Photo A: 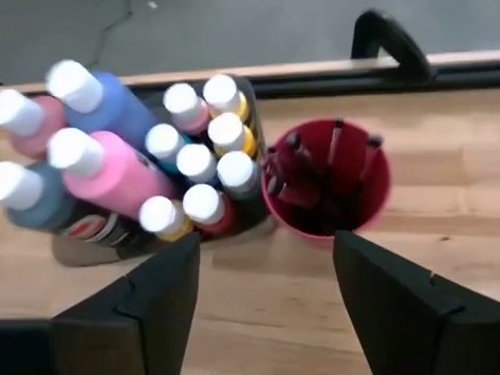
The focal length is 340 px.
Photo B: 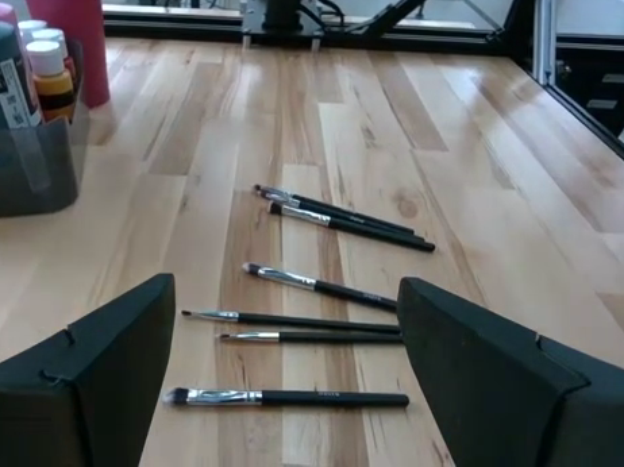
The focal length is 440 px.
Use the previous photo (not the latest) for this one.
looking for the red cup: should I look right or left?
right
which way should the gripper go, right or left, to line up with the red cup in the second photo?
left
